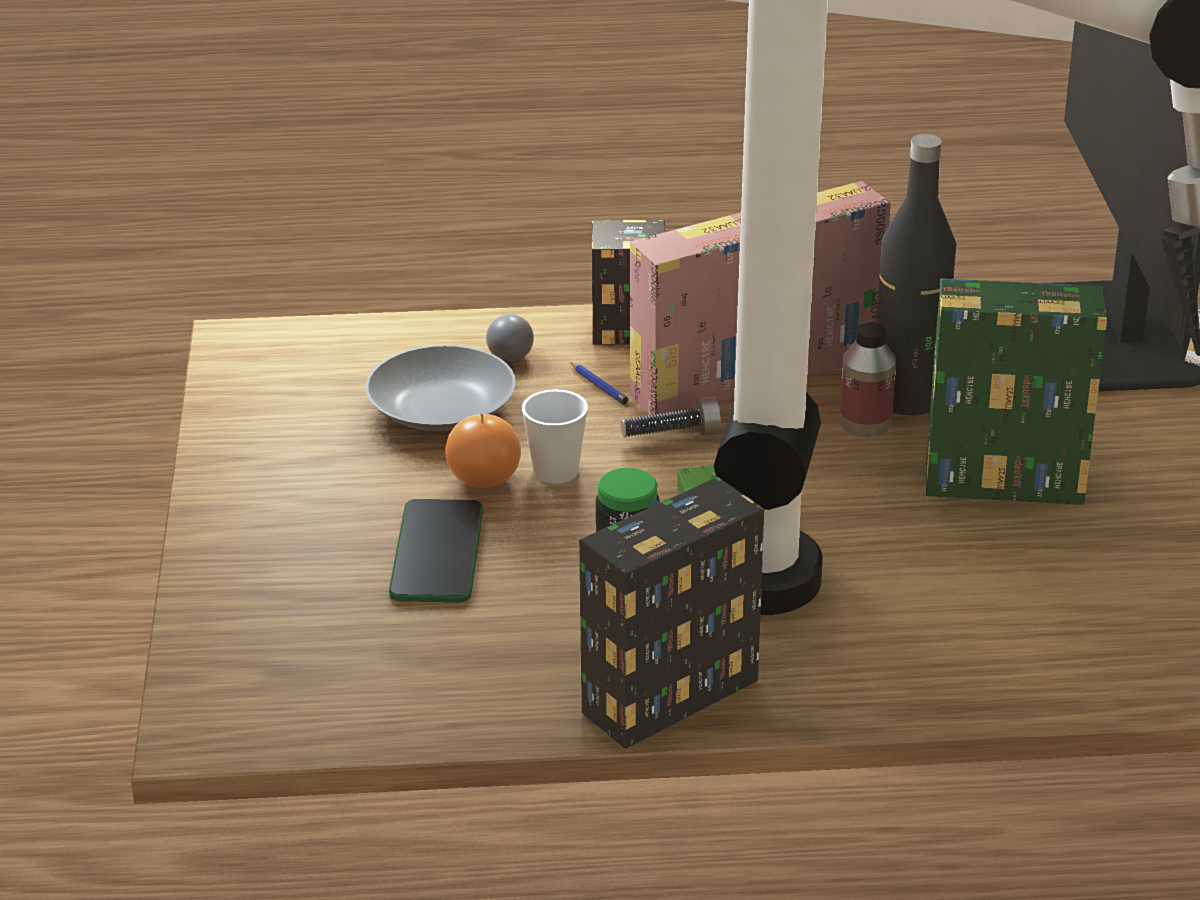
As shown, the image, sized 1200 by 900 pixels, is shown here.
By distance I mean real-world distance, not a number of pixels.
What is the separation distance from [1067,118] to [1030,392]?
1.869 ft

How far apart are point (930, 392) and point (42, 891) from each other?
3.974 ft

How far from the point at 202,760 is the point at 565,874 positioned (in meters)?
0.889

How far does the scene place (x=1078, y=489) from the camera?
8.083 feet

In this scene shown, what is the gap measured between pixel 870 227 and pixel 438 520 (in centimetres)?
56.3

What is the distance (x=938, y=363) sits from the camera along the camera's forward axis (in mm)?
2401

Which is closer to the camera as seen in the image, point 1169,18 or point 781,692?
point 1169,18

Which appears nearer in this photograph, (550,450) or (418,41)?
(550,450)

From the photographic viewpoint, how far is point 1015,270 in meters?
4.165

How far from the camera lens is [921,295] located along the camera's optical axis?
8.307 ft

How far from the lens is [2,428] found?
148.89 inches

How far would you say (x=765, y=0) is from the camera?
2.014 meters

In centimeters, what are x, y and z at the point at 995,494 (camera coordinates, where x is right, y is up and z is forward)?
(39.4, -4.4, 247.7)

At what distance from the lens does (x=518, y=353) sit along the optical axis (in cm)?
268.2

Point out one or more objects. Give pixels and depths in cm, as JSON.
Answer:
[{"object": "bolt", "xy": [676, 420], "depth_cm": 256.3}, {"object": "bottle", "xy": [915, 278], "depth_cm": 252.2}]

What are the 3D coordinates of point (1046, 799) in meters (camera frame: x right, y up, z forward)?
(0.550, -0.431, 3.067)

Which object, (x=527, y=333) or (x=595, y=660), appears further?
(x=527, y=333)

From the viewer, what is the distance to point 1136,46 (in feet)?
8.399
